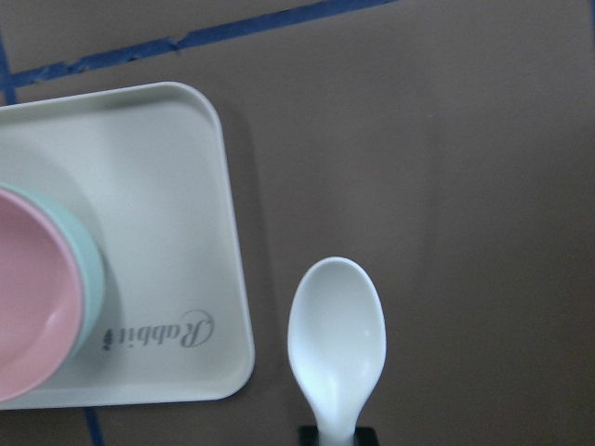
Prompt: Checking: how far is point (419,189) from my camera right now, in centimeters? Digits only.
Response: 28.4

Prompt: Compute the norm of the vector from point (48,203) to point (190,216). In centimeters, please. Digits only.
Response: 8.7

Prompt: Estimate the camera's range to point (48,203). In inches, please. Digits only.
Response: 10.5

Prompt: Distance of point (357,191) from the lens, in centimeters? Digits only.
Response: 28.8

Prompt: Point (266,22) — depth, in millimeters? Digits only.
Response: 281

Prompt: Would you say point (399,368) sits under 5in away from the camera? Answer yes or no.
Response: No.

